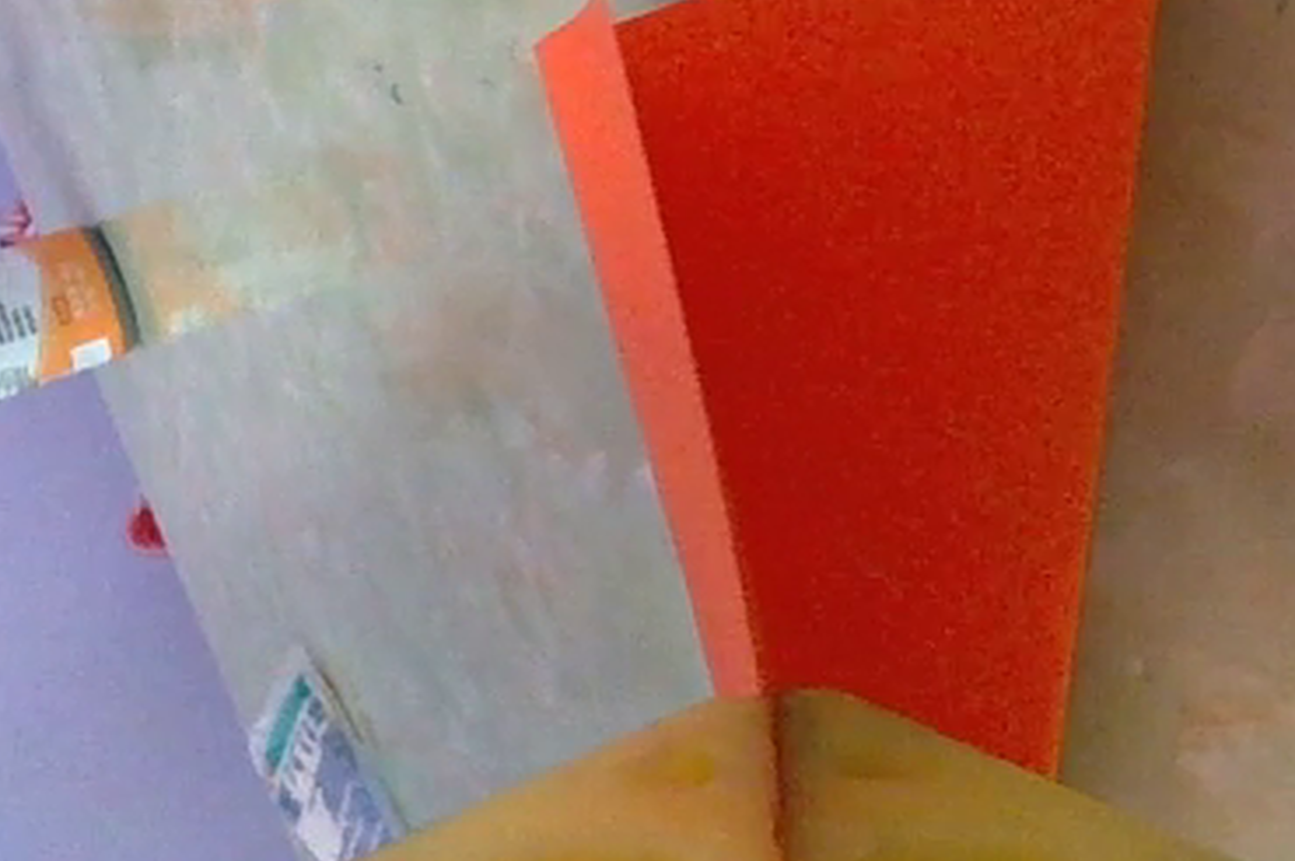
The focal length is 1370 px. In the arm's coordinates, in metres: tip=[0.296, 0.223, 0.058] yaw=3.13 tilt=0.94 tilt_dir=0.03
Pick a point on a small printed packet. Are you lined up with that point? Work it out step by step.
Small printed packet: pixel (309, 754)
Spot straight below the gripper: (1197, 504)
Error right in the picture ≈ -0.298 m
Error up in the picture ≈ -0.276 m
Picture right, in the arm's axes = (cos(yaw), sin(yaw)) = (cos(3.13), sin(3.13)) = (-1.000, 0.012)
Picture up, in the arm's axes = (-sin(yaw), cos(yaw)) = (-0.012, -1.000)
Move = error right * picture right + error up * picture up = -0.298 * (-1.000, 0.012) + (-0.276) * (-0.012, -1.000) = (0.301, 0.272) m
New position = tip + move = (0.296, 0.223) + (0.301, 0.272) = (0.597, 0.495) m
Length of the move = sqrt(0.301^2 + 0.272^2) = 0.406 m
Lined up (within 0.02 m)? 0.406 >= 0.02, so no
